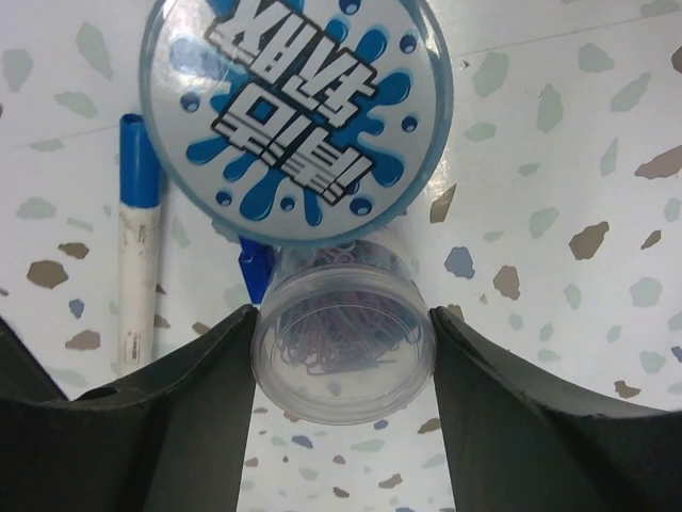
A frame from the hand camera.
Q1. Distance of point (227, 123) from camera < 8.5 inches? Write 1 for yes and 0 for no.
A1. 1

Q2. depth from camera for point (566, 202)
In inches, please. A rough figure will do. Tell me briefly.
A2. Close to 7 inches.

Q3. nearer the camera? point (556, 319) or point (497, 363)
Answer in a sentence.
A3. The closer one is point (497, 363).

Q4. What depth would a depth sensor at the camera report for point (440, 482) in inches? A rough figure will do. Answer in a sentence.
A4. It's 11 inches away.

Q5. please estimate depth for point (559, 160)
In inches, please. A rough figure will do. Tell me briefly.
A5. Depth: 6 inches.

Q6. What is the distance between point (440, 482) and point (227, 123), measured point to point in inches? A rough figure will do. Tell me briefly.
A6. 11 inches or so.

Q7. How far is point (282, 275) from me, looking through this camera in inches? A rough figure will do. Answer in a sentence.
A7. The camera is 5 inches from point (282, 275).

